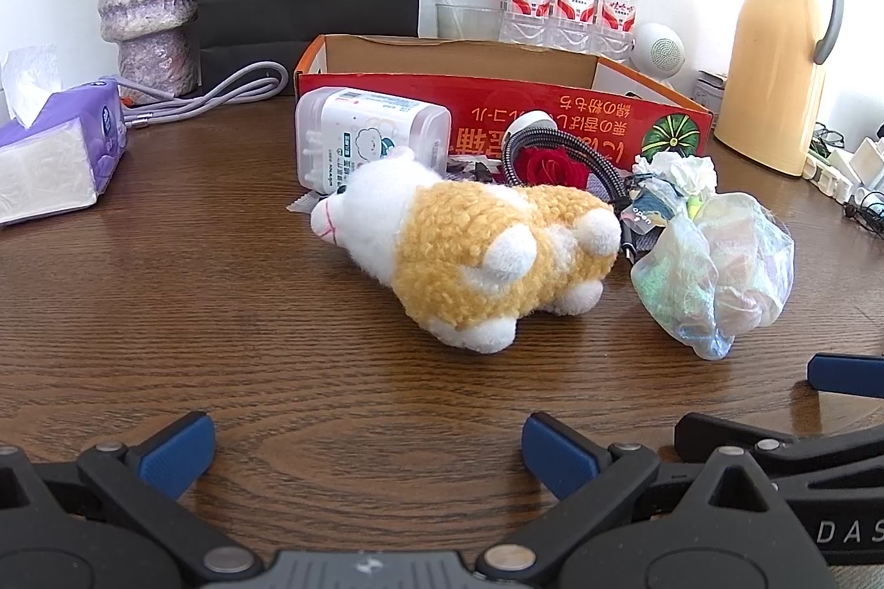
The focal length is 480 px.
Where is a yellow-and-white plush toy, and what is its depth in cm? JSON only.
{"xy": [477, 262], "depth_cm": 15.4}
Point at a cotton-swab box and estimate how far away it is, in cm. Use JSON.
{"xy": [366, 138], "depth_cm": 24.1}
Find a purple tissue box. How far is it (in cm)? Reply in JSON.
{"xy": [51, 158], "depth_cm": 25.8}
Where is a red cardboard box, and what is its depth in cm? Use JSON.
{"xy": [502, 80], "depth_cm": 27.9}
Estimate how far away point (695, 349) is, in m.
0.177
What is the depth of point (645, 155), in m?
0.307
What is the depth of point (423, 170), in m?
0.193
